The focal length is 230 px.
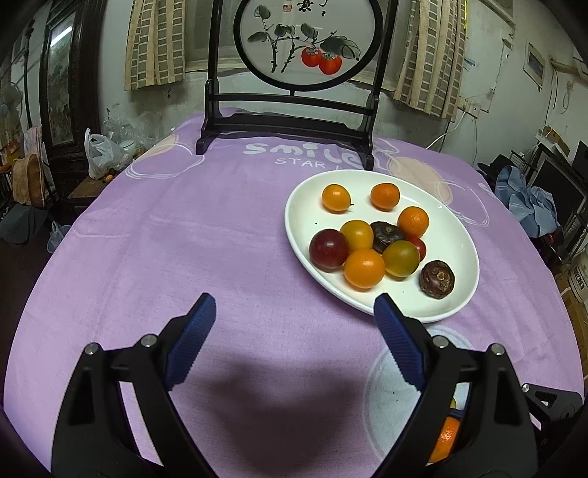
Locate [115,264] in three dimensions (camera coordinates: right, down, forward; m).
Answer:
(-0.194, 0.033, 0.187)

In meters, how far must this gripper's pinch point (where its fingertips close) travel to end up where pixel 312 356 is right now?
0.07

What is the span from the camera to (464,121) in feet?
2.90

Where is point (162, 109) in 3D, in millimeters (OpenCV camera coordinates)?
(-705, -663, 924)

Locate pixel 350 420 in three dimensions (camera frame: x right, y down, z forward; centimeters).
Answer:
(4.3, 14.3, 12.5)

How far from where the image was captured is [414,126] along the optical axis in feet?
3.17

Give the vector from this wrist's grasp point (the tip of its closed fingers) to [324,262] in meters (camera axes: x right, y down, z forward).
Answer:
(0.028, -0.008, 0.078)

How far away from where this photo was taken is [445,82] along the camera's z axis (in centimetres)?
66.5

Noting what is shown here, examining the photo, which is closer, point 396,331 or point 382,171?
point 396,331

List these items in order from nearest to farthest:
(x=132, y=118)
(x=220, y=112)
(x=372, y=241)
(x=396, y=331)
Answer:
(x=396, y=331)
(x=372, y=241)
(x=220, y=112)
(x=132, y=118)

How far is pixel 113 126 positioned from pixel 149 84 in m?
0.54

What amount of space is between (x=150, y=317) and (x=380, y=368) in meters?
0.21

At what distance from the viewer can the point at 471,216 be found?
0.35m

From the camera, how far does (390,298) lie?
10.2 centimetres

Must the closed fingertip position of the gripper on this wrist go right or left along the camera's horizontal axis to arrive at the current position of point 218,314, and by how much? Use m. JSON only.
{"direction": "left", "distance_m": 0.065}

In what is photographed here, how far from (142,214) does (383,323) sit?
290 millimetres

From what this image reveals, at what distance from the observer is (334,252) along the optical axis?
0.673 feet

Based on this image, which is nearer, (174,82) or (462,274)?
(462,274)

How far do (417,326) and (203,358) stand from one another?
154mm

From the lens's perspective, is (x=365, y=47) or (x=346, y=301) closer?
(x=346, y=301)

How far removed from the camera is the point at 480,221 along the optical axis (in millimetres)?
339

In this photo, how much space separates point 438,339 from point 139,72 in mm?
1159

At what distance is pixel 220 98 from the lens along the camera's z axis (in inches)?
15.80

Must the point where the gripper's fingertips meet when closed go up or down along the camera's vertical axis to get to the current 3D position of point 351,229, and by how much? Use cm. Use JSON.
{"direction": "up", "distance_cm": 3.9}

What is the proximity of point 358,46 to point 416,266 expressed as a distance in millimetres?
377

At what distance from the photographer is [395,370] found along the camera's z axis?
157 millimetres

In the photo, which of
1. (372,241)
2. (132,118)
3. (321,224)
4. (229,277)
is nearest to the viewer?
(229,277)
